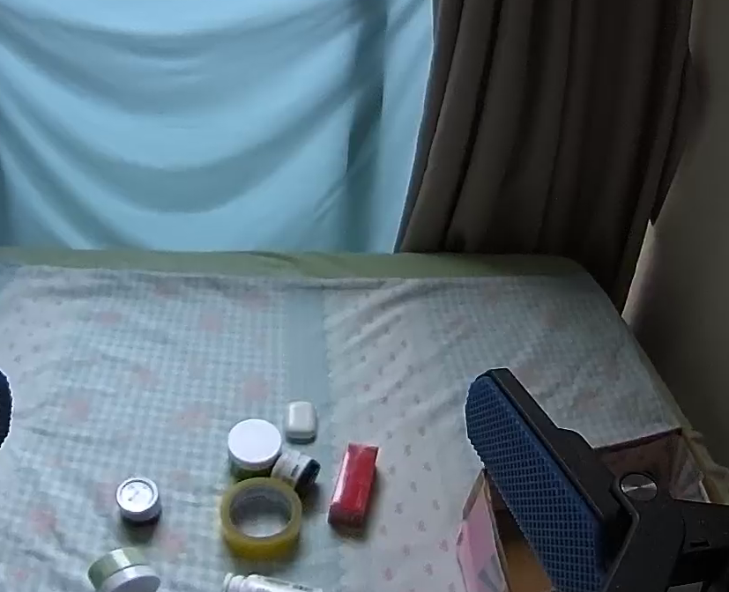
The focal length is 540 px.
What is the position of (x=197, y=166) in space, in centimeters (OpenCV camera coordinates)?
(-37.8, -29.7, 117.7)

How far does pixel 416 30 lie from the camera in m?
1.069

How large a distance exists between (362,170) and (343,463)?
770 mm

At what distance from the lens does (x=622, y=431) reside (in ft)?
2.540

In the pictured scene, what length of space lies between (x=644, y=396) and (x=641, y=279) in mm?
447

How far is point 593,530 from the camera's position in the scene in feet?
0.259

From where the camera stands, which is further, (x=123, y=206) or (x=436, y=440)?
(x=123, y=206)

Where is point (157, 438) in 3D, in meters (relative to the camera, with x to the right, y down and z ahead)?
(-0.275, 0.204, 0.696)

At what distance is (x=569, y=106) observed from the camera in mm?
1020

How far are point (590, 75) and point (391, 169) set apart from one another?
1.656ft

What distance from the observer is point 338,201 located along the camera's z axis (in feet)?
4.227

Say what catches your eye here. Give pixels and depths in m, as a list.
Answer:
- small dark jar (297, 469): 0.646 m
- bed (152, 328): 0.866 m
- yellow tape roll (262, 516): 0.635 m
- red box (354, 486): 0.646 m
- white case (301, 420): 0.746 m
- white-lidded jar (253, 447): 0.660 m

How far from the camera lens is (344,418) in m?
0.774

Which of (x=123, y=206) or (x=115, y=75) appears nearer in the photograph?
(x=115, y=75)

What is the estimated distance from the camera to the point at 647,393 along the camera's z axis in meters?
0.832

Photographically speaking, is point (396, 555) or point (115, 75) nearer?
point (396, 555)

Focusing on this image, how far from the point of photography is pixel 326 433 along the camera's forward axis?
0.751 m

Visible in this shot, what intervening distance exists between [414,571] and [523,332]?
49.0cm
